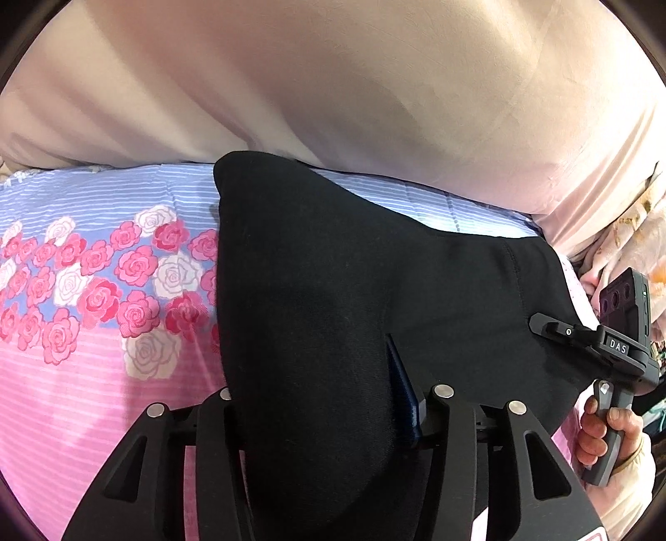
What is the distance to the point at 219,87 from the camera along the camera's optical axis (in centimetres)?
14.7

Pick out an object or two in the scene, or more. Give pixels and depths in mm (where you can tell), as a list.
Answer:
- black pants [341,291]
- beige headboard [333,83]: 151 mm

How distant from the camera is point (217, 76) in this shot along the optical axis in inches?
5.38

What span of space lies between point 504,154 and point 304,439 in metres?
0.29

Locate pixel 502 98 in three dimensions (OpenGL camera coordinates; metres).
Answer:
(0.143, 0.154, -0.142)

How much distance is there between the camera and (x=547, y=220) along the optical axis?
0.40 meters

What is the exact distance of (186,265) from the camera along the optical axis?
157 millimetres

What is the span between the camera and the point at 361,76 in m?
0.14

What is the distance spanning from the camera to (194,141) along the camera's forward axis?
0.642 feet

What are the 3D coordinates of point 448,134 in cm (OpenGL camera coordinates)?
(10.5, 13.2, -19.2)

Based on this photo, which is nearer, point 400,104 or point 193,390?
point 193,390

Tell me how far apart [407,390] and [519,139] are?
25.7 centimetres

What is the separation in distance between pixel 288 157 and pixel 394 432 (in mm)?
249

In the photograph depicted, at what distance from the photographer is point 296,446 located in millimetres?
64

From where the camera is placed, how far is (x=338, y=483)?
0.06m

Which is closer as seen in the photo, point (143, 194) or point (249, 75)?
point (249, 75)

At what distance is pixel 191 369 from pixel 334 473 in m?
0.10

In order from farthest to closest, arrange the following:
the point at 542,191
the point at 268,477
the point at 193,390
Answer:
the point at 542,191
the point at 193,390
the point at 268,477
